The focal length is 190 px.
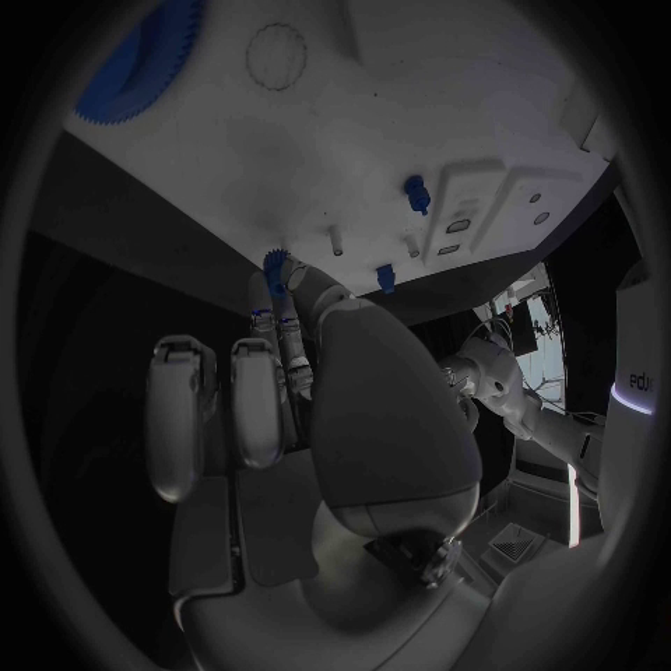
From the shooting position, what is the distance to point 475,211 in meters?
0.118

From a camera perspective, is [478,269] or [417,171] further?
[478,269]

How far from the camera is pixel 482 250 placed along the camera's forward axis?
182mm

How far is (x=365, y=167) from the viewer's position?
92 mm

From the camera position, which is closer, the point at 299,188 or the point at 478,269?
the point at 299,188

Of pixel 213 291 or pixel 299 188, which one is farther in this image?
pixel 213 291

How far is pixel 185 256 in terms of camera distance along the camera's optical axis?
12.2 centimetres

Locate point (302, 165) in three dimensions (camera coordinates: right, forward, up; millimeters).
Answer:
(-15, 85, 74)

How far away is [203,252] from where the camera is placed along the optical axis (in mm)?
124

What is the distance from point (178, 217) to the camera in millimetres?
88

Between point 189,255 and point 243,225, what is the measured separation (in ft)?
0.186

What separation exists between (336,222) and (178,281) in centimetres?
15.7

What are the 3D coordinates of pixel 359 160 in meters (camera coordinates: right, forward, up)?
(0.016, 0.087, 0.079)

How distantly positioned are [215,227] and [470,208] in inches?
7.67

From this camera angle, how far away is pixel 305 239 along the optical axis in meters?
0.143

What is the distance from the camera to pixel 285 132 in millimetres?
67

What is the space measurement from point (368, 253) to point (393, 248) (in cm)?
2.6

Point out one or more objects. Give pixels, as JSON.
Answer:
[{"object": "small blue gear", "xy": [276, 264]}, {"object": "large blue gear", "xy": [137, 59]}]
